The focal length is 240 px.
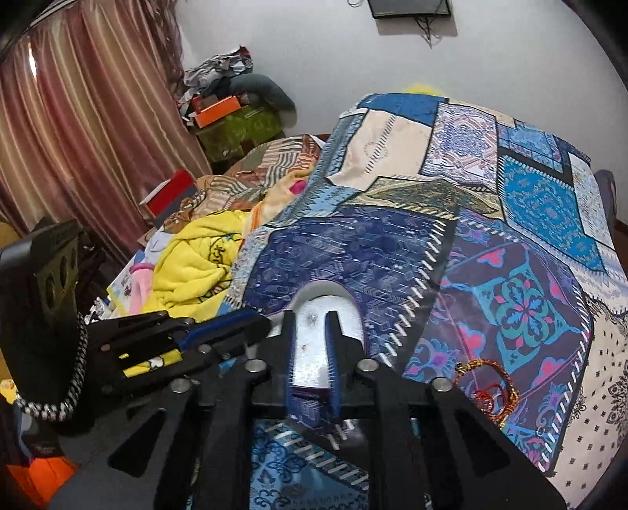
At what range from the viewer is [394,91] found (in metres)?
1.048

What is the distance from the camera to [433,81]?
0.878 meters

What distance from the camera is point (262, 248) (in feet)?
1.069

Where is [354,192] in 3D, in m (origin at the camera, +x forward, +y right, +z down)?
(0.379, 0.078, -0.110)

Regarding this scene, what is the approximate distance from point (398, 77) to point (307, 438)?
1.477 metres

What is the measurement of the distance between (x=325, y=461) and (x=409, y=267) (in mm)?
189

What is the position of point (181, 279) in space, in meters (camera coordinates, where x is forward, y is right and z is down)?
(0.433, -0.246, 0.040)

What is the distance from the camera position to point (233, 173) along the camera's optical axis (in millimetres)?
1055

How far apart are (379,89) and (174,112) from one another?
4.595 feet

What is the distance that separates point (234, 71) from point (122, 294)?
144.2 cm

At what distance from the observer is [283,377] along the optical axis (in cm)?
7.4

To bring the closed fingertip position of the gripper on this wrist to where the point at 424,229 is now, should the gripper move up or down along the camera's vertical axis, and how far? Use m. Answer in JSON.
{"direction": "up", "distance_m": 0.069}

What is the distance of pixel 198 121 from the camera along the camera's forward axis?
120.3 cm

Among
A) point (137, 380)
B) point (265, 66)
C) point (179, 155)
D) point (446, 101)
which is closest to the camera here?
point (137, 380)

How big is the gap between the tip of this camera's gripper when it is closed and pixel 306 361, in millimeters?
63

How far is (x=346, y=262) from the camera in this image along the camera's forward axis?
0.250m

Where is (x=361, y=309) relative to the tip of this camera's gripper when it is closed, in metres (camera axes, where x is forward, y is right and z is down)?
(0.090, 0.050, 0.010)

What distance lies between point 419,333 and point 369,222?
0.135 meters

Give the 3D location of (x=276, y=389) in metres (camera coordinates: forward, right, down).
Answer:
(0.069, -0.009, 0.042)

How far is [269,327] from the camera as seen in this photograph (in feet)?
0.493

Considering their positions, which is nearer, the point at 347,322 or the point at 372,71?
the point at 347,322

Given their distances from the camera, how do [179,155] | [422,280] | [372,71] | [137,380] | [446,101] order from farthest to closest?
[179,155] > [372,71] > [446,101] > [422,280] > [137,380]

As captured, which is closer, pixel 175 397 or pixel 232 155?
pixel 175 397

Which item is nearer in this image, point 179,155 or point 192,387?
point 192,387

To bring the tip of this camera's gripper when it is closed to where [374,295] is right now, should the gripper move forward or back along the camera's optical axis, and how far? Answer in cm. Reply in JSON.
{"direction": "forward", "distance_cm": 9.3}

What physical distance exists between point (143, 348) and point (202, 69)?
5.818 ft

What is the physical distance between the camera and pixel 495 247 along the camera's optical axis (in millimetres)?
194
